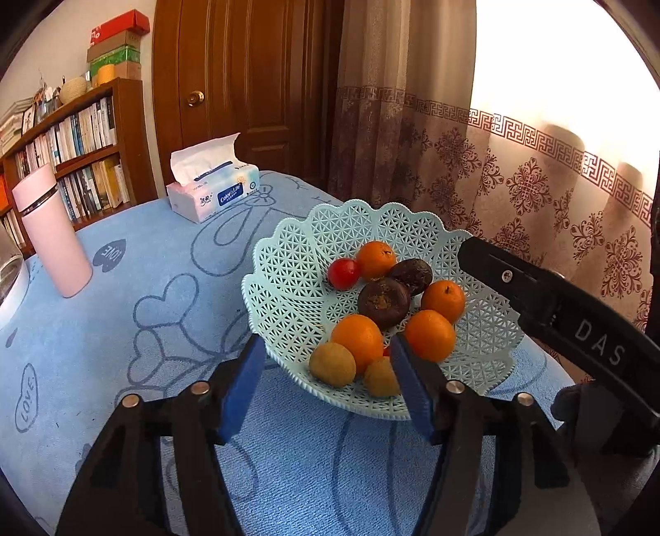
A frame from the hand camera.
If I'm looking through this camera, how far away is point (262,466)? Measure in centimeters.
11.8 centimeters

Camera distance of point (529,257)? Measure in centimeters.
50.0 centimeters

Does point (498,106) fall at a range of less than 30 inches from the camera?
yep

